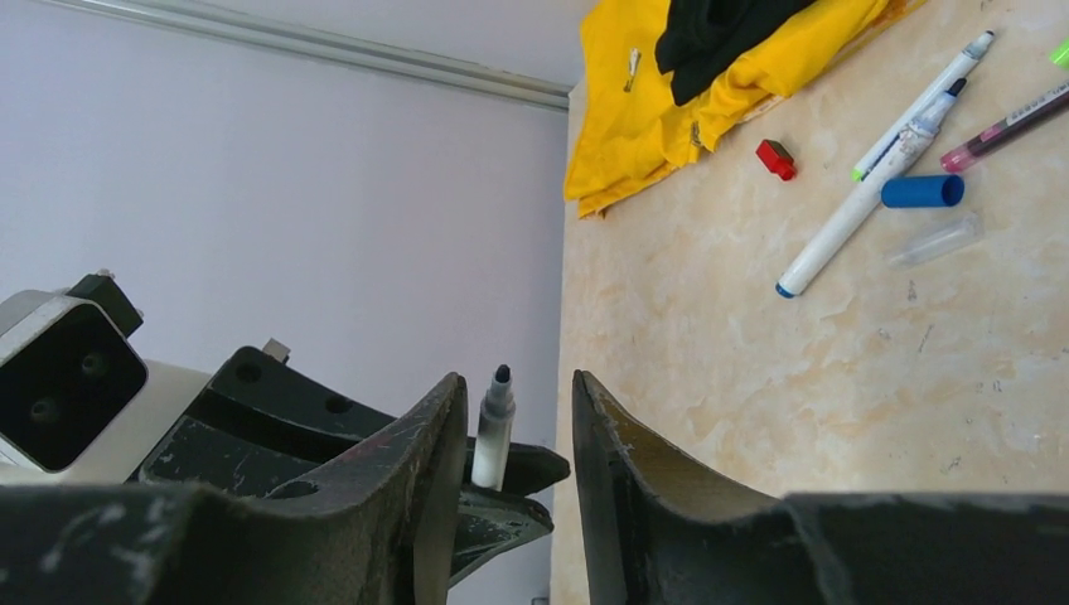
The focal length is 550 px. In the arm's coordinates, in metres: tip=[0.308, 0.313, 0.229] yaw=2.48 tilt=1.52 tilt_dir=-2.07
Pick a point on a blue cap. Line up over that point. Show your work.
Blue cap: at (914, 192)
Where the gripper would land: (1060, 444)
Offset right in the picture: about 0.003 m
Offset up in the picture: about 0.118 m
Picture right, in the arm's axes = (cos(yaw), sin(yaw)) = (cos(2.48), sin(2.48)) = (-0.789, 0.614)
Picture up, in the arm's axes = (-sin(yaw), cos(yaw)) = (-0.614, -0.789)
Move = offset right * picture right + offset up * picture up = 0.003 * (-0.789, 0.614) + 0.118 * (-0.614, -0.789) = (-0.075, -0.091) m
Target = tip + move = (0.308, 0.313) + (-0.075, -0.091) = (0.233, 0.222) m
Distance to move = sqrt((-0.075)^2 + (-0.091)^2) = 0.118 m
Lined up before moving (within 0.02 m)? 0.118 >= 0.02, so no
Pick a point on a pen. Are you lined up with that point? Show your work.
Pen: at (970, 56)
Where the gripper would land: (1060, 444)
Offset right in the picture: about 0.047 m, ignoring height (the point only appears left of the landing spot because of the viewpoint)
Offset up in the picture: about 0.162 m
Picture right, in the arm's axes = (cos(yaw), sin(yaw)) = (cos(2.48), sin(2.48)) = (-0.789, 0.614)
Picture up, in the arm's axes = (-sin(yaw), cos(yaw)) = (-0.614, -0.789)
Move = offset right * picture right + offset up * picture up = 0.047 * (-0.789, 0.614) + 0.162 * (-0.614, -0.789) = (-0.137, -0.099) m
Target = tip + move = (0.308, 0.313) + (-0.137, -0.099) = (0.171, 0.214) m
Distance to move = sqrt((-0.137)^2 + (-0.099)^2) = 0.169 m
Lined up (within 0.02 m)? 0.169 >= 0.02, so no
